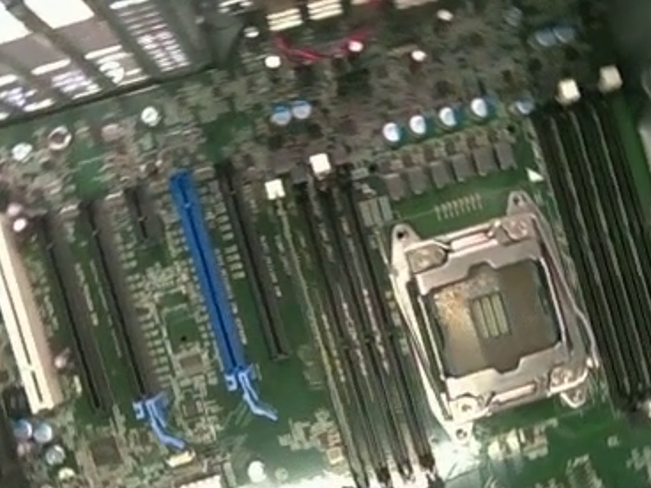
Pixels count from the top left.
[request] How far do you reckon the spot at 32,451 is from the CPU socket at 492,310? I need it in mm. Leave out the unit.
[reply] 215
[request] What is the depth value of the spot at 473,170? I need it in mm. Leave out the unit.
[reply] 319
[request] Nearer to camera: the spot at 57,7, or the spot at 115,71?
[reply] spot at 57,7
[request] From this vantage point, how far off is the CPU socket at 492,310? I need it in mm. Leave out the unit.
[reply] 317
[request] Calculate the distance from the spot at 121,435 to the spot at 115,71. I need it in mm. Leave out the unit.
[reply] 159
